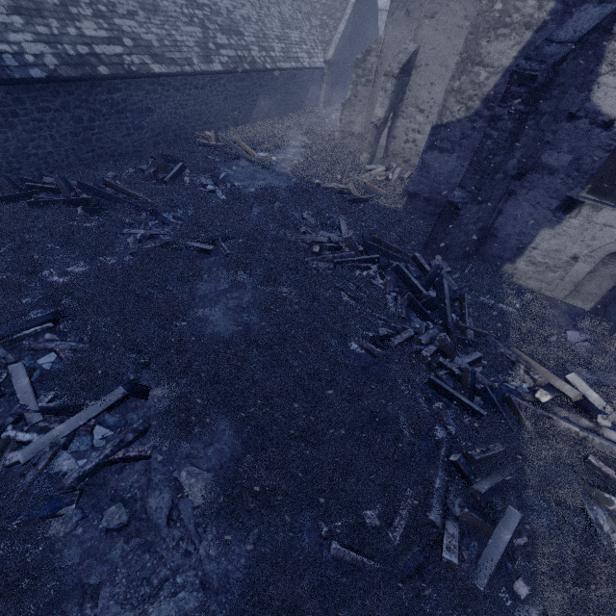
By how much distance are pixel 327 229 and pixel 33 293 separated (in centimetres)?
750

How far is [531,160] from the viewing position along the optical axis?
795cm

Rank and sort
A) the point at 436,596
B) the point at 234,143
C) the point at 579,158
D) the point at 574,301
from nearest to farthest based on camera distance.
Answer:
the point at 436,596 < the point at 579,158 < the point at 574,301 < the point at 234,143

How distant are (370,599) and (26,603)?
3644 mm

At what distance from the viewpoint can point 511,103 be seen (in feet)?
22.5

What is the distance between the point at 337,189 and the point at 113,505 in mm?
11197

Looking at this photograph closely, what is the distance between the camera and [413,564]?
3.86m

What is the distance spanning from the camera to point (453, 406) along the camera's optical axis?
5984 mm

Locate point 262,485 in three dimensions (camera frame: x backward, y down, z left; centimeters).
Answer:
(-436, 252, 65)

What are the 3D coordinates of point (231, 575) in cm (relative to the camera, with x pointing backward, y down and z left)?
(-376, 326, 94)

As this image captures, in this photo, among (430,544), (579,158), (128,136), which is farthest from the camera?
(128,136)

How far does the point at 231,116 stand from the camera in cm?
1595

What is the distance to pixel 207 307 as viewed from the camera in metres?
7.00

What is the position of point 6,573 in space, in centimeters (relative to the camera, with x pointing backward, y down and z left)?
(-329, 283, 322)

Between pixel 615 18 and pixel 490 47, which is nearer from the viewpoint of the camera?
pixel 615 18

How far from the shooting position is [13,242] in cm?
711

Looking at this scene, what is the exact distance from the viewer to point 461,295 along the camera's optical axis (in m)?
7.80

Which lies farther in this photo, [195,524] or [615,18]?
[615,18]

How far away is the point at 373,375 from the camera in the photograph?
5.83 meters

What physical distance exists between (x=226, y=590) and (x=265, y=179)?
12672 mm

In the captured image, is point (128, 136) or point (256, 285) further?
point (128, 136)

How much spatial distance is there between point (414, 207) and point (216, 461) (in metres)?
11.2

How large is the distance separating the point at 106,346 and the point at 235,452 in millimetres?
3027
